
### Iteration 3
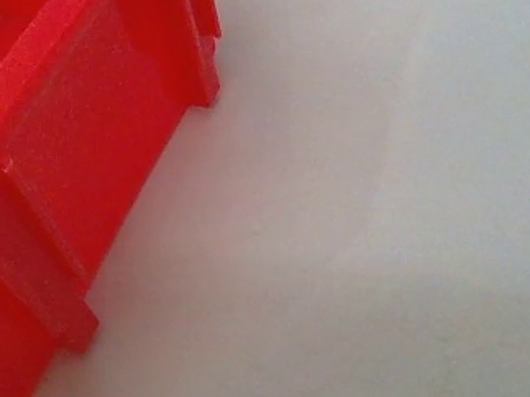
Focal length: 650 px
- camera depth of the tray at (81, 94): 15.1 cm.
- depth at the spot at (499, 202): 18.6 cm.
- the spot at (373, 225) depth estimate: 18.6 cm.
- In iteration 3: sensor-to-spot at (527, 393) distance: 15.7 cm.

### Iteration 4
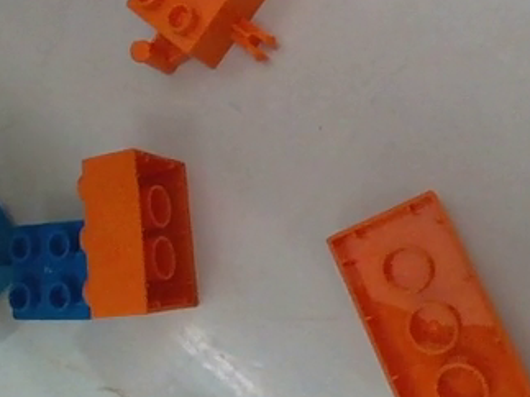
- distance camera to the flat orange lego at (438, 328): 17.2 cm.

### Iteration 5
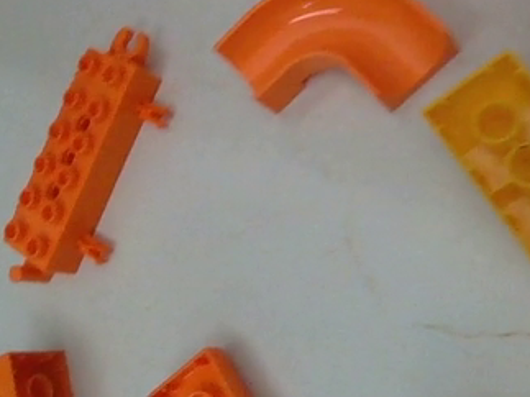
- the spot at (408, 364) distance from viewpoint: 21.4 cm.
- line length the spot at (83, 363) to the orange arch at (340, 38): 17.0 cm.
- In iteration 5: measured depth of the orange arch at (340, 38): 23.0 cm.

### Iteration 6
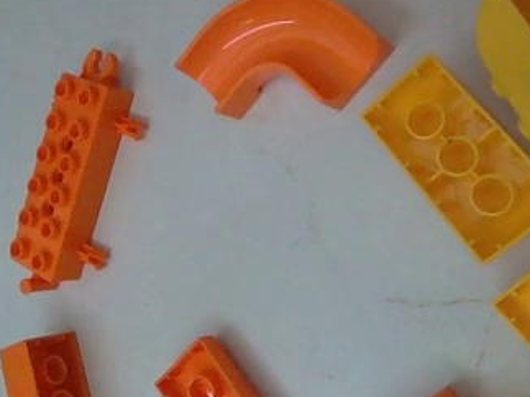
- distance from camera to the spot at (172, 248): 28.7 cm.
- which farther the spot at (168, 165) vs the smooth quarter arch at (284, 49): The spot at (168, 165).

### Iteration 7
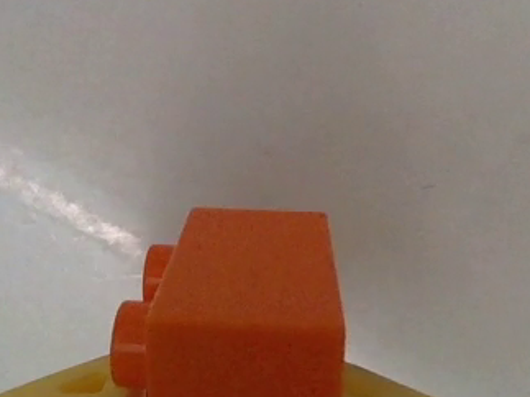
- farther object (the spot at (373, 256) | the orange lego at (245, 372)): The spot at (373, 256).
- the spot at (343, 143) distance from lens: 11.6 cm.
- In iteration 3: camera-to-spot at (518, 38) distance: 22.1 cm.
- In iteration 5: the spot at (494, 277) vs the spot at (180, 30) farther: The spot at (180, 30).
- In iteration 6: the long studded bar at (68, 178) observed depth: 29.5 cm.
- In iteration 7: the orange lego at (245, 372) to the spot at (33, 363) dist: 8.6 cm.
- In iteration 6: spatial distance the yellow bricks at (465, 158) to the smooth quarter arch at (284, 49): 8.2 cm.
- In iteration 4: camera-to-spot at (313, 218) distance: 19.7 cm.
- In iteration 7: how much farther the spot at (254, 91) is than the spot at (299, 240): 3.3 cm.
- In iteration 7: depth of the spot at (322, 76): 11.3 cm.
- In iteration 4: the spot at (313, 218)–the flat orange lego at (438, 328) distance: 4.8 cm.
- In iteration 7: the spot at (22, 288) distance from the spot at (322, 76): 7.2 cm.
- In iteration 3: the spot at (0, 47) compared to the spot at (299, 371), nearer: The spot at (299, 371).
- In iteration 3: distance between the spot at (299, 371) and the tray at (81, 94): 8.7 cm.
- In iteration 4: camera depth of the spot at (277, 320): 19.8 cm.
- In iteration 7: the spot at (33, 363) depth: 13.1 cm.
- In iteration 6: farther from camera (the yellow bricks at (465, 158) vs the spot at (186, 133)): The spot at (186, 133).
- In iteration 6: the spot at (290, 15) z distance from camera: 24.7 cm.
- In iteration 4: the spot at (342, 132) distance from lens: 19.6 cm.
